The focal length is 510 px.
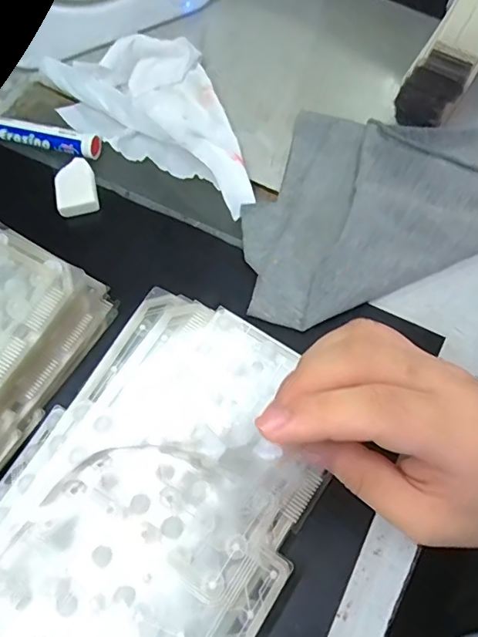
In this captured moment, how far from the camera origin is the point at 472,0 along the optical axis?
0.32m

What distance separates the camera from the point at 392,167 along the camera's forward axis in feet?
1.15

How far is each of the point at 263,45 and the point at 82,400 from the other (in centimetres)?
31.5

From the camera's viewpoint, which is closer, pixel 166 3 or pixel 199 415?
pixel 199 415

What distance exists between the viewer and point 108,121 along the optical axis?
1.233ft

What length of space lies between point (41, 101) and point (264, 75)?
17.5 cm

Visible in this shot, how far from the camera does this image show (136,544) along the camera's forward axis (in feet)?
0.79

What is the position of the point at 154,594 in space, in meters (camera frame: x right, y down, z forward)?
(-0.038, 0.124, 0.229)

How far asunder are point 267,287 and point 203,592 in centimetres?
16.8

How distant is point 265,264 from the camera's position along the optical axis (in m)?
0.32

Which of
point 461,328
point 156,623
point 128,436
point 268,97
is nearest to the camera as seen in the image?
point 156,623

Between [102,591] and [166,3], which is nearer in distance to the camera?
[102,591]

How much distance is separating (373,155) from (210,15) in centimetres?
19.7

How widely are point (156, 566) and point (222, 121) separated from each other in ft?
0.96

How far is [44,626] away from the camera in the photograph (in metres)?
0.23

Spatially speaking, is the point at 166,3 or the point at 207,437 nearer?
the point at 207,437

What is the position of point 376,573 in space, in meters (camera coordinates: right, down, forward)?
(0.067, 0.125, 0.250)

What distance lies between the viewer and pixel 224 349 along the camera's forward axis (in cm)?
27.6

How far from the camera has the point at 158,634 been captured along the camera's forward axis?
0.726ft

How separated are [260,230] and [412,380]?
171mm

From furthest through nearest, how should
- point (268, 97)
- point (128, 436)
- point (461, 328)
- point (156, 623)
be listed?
point (268, 97), point (461, 328), point (128, 436), point (156, 623)

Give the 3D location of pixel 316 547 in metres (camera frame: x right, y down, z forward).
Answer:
(0.040, 0.119, 0.265)

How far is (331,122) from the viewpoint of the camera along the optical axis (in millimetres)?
372
